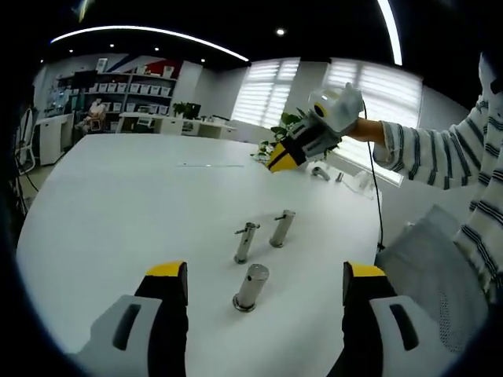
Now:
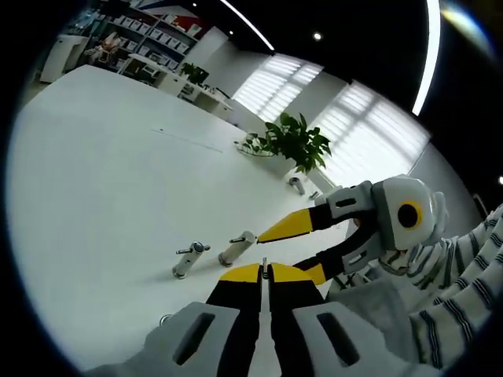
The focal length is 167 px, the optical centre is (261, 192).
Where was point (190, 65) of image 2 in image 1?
[180, 104]
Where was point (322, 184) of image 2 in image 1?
[345, 166]
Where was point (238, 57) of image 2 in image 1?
[220, 80]
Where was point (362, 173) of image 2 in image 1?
hidden
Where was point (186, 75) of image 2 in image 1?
[181, 114]
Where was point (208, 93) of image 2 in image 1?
[208, 123]
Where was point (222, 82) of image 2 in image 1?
[216, 107]
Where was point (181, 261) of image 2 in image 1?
[241, 244]
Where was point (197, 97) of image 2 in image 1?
[199, 130]
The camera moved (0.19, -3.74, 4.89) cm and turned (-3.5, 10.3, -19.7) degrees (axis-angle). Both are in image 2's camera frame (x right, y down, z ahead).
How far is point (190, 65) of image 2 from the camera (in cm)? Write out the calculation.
Match in image 1: (180, 104)
Lens distortion: too large to triangulate
Depth by eye ~ 228.2 cm
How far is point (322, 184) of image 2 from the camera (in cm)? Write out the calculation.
Match in image 1: (345, 166)
Lens distortion: too large to triangulate
Depth by eye ~ 235.4 cm
